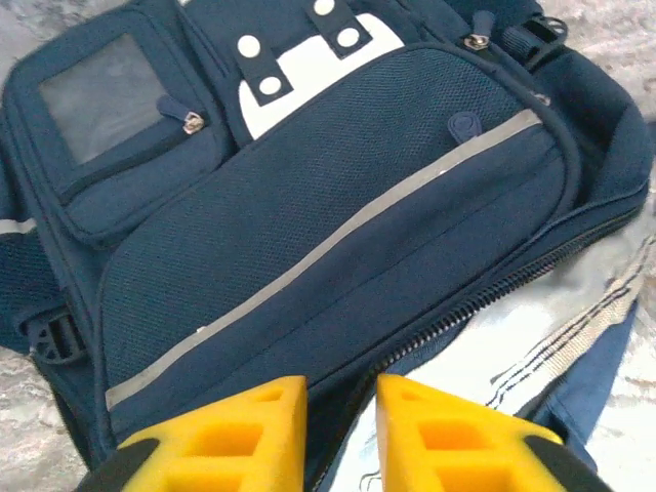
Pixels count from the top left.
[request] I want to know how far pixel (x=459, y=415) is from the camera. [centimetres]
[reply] 7.0cm.
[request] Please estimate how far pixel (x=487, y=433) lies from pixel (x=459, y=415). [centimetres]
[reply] 0.6cm.
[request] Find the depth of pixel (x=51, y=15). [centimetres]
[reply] 32.9cm.
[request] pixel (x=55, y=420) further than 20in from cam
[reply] No.
